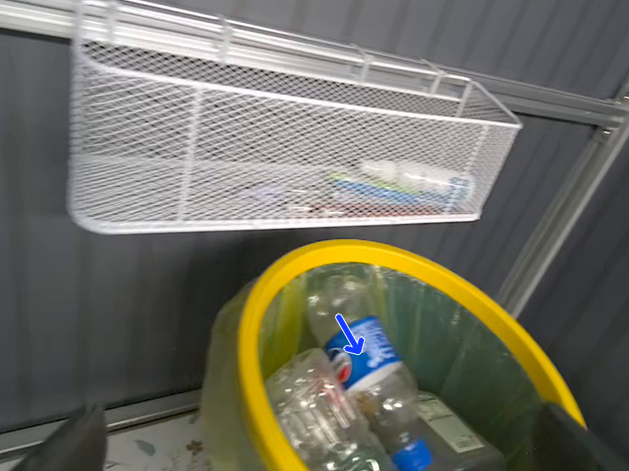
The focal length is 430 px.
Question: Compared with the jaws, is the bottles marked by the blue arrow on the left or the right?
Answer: Right, as far as I can tell.

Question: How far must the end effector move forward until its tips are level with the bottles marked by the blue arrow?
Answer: Close to 22.0 centimeters.

